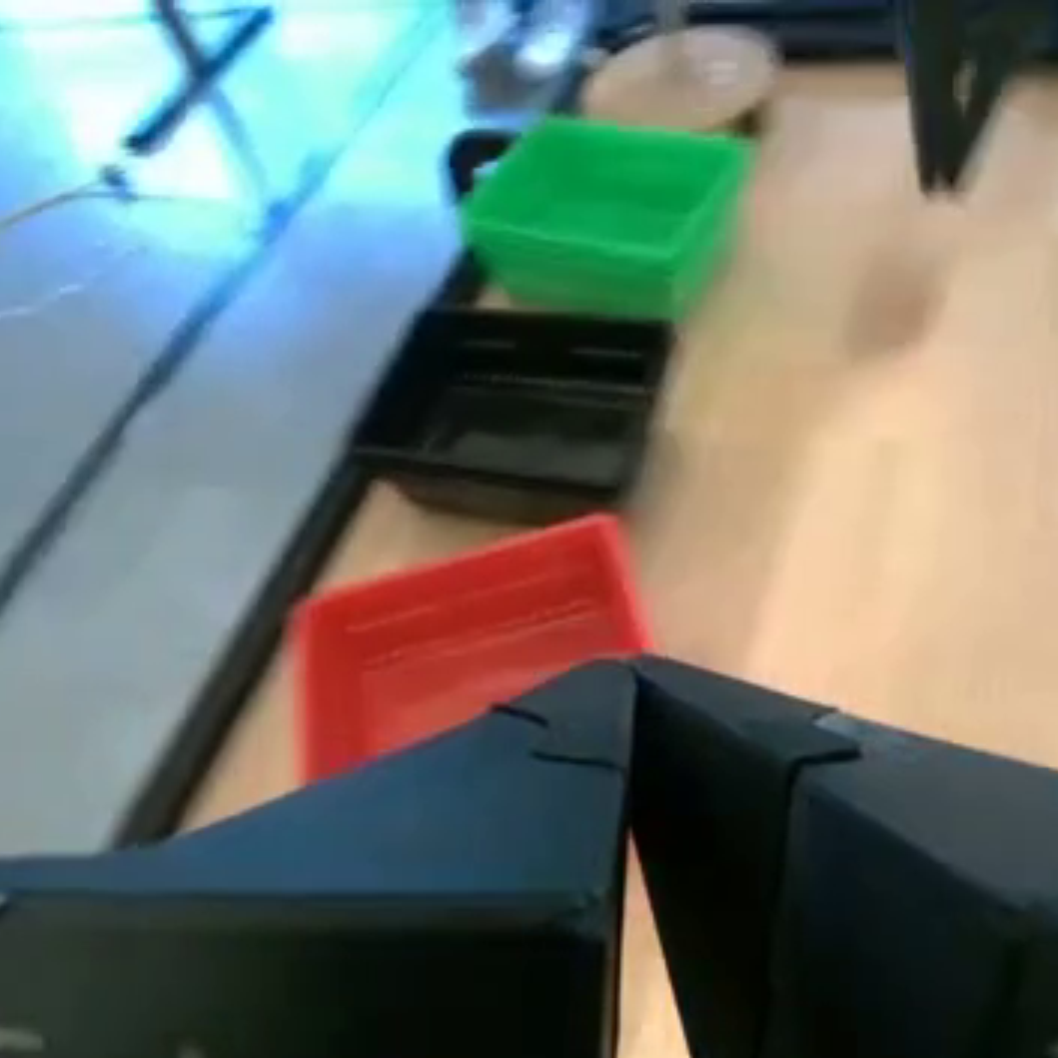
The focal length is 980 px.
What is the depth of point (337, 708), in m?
0.434
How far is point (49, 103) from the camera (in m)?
3.114
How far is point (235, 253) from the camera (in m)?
2.349
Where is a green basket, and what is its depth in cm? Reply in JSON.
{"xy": [552, 244], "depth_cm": 56.9}
